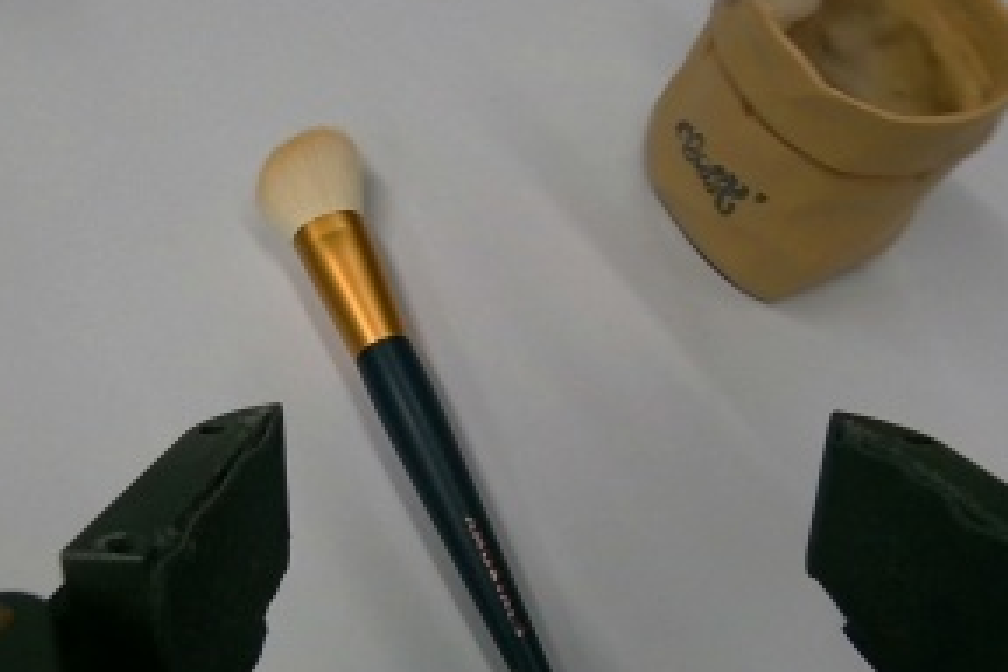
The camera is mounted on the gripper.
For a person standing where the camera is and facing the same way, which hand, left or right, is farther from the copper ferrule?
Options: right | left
right
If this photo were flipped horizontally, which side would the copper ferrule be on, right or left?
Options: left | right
right
